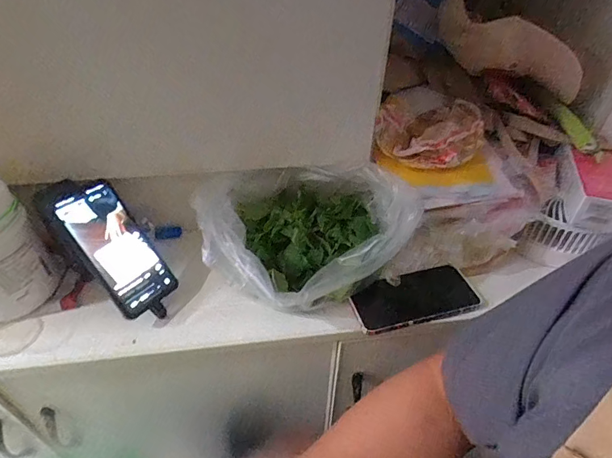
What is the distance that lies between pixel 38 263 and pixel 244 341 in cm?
26.8

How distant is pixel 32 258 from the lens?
0.493m

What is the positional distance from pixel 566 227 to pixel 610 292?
12.74 inches

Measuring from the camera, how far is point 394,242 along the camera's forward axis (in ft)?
1.531

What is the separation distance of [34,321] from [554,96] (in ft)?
2.450

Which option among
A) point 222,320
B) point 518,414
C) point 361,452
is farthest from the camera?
point 222,320

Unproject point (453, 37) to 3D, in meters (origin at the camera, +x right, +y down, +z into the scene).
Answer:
(0.201, -0.261, 0.560)

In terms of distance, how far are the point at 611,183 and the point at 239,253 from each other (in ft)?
1.476

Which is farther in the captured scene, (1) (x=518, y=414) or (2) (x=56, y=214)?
(2) (x=56, y=214)

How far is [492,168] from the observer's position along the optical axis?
1.821 ft

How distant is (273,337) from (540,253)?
0.387 meters

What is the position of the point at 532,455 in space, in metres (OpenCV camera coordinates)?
(0.142, 0.142, 0.258)

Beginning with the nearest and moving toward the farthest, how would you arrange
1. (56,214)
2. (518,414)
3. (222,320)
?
(518,414) → (56,214) → (222,320)

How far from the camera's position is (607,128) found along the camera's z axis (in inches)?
24.22

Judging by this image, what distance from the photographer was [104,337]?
1.620 ft

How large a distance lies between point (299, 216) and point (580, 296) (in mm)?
348

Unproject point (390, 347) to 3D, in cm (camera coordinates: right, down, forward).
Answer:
(11.1, 15.7, 54.4)

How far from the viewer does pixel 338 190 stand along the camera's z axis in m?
0.548

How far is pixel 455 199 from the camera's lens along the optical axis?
540 mm

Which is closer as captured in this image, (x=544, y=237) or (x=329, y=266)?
(x=329, y=266)

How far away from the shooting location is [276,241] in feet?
1.713

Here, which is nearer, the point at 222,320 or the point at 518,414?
the point at 518,414

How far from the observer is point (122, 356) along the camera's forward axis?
0.476m
